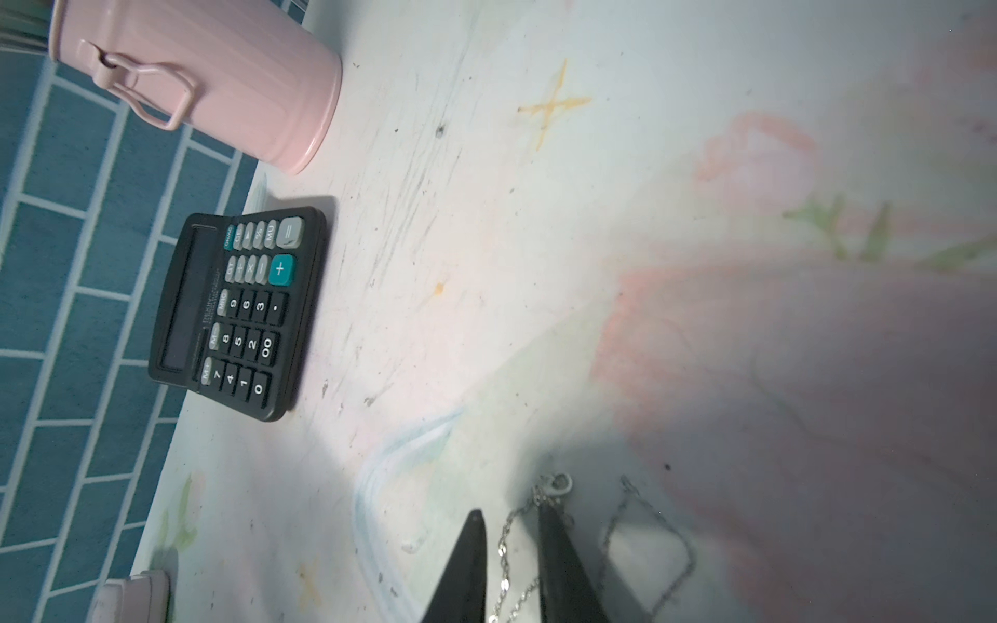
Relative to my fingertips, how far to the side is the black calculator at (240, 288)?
That's 0.175 m left.
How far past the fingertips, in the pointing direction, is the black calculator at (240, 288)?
Something like 0.151 m.
